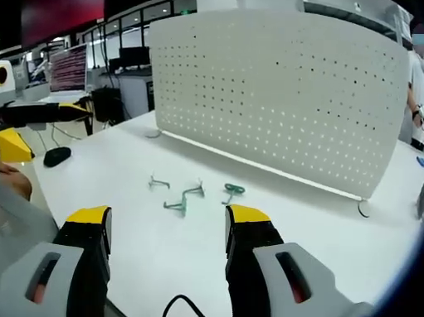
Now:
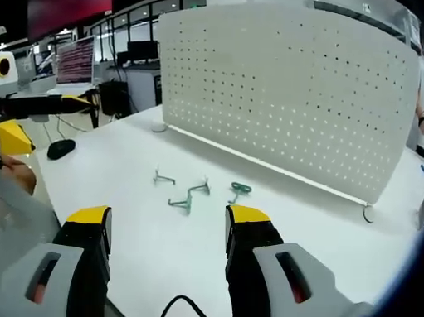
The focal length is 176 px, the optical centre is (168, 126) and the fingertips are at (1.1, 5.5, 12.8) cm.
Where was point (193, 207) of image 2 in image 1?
[188, 209]
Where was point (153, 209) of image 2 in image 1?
[149, 212]
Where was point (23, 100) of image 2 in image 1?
[21, 108]
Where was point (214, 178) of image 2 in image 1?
[208, 180]
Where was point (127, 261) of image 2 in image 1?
[126, 262]
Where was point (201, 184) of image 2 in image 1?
[195, 186]
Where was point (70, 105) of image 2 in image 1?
[67, 113]
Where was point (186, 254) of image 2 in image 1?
[183, 255]
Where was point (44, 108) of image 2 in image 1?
[42, 116]
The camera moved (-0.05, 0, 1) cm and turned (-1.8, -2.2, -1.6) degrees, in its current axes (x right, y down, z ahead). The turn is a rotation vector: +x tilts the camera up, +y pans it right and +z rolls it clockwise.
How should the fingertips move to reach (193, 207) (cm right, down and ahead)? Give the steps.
In image 1: (188, 209)
Lens distortion: small
Corrected for the turn = (188, 209) rotated by (1.8, 2.2, 1.6) degrees = (192, 203)
Disparity in y = 203 - 207 = -4 px, too small to triangulate
Estimated depth: about 29.3 cm
Right of the camera: about 4.6 cm
Down from the camera: about 14.7 cm
Offset = (right, down, depth) - fingertips = (4.6, 14.7, 29.3) - (1.1, 5.5, 12.8) = (3.5, 9.2, 16.5) cm
Between the fingers? no
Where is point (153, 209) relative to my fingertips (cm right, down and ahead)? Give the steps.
In image 1: (149, 212)
Lens distortion: small
Corrected for the turn = (149, 212) rotated by (1.8, 2.2, 1.6) degrees = (154, 205)
Disparity in y = 205 - 209 = -4 px, too small to triangulate
Estimated depth: about 29.2 cm
Right of the camera: about -2.7 cm
Down from the camera: about 15.2 cm
Offset = (right, down, depth) - fingertips = (-2.7, 15.2, 29.2) - (1.1, 5.5, 12.8) = (-3.8, 9.7, 16.4) cm
Between the fingers? no
